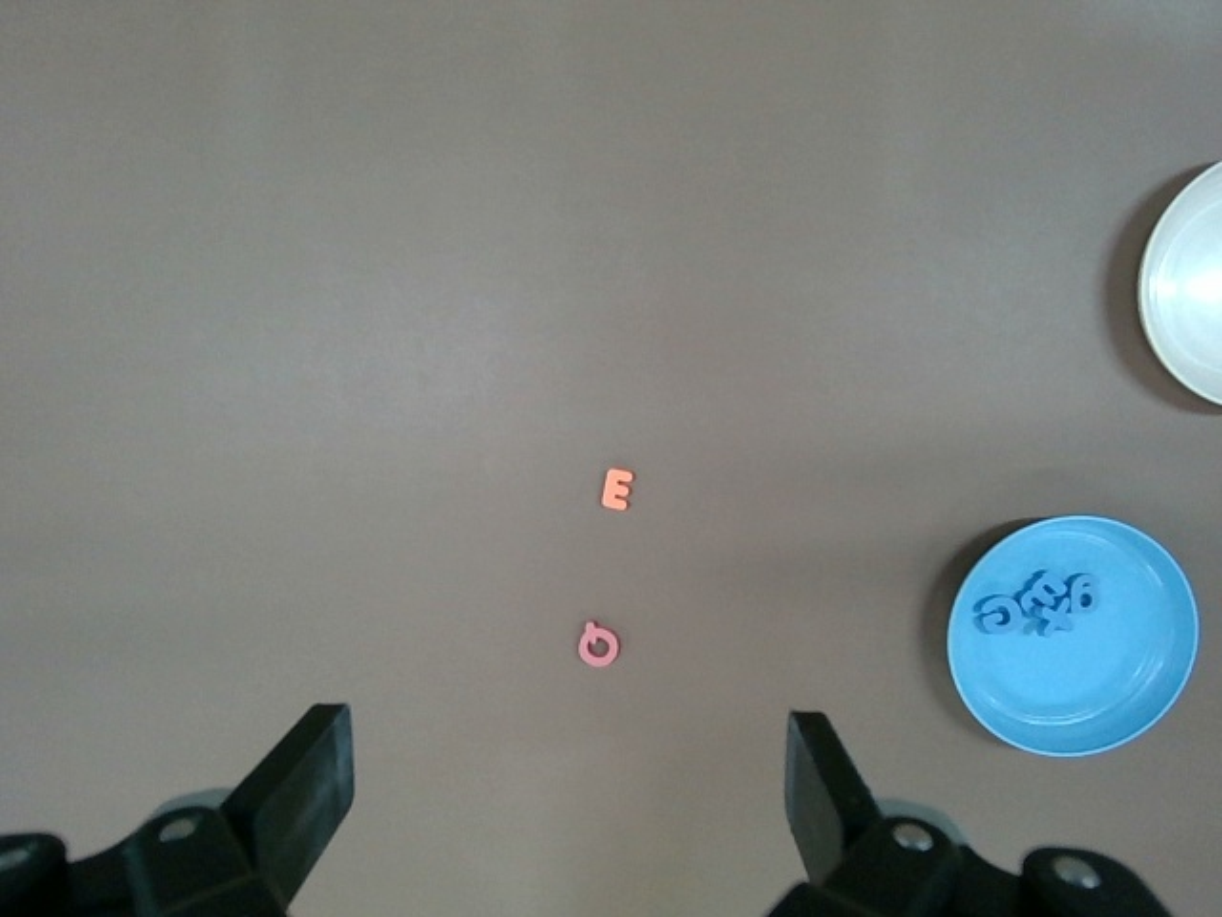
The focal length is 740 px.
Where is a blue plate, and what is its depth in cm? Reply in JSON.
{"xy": [1072, 640], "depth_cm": 60.6}
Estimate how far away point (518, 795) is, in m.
0.636
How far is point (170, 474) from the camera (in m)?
0.617
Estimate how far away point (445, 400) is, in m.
0.606
